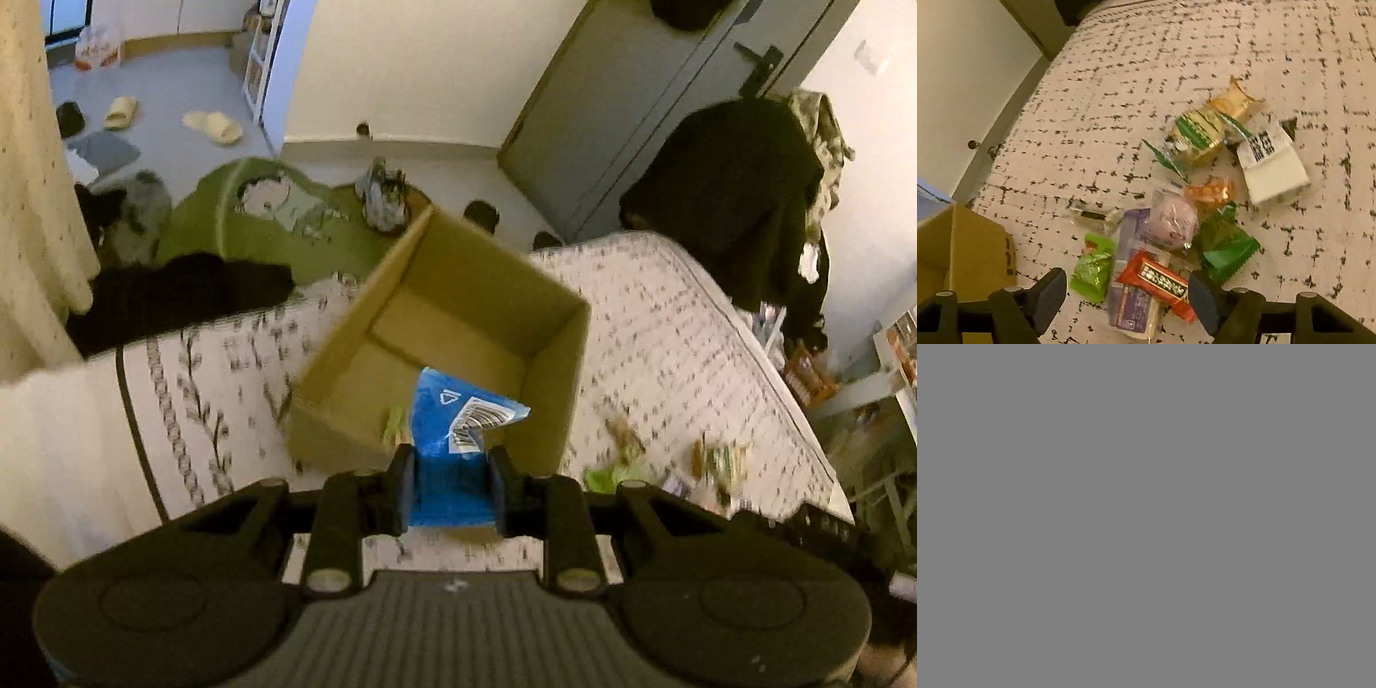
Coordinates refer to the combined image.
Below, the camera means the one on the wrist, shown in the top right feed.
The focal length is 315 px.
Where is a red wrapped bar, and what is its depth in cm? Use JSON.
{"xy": [1158, 285], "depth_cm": 22.4}
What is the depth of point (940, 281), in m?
0.392
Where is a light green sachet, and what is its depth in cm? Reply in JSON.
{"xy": [1093, 268], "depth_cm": 28.1}
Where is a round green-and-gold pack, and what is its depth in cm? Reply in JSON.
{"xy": [1199, 132], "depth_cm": 26.8}
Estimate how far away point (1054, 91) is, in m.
0.487
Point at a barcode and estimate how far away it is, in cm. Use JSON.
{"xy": [1262, 145], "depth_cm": 24.3}
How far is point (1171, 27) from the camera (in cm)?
41.9
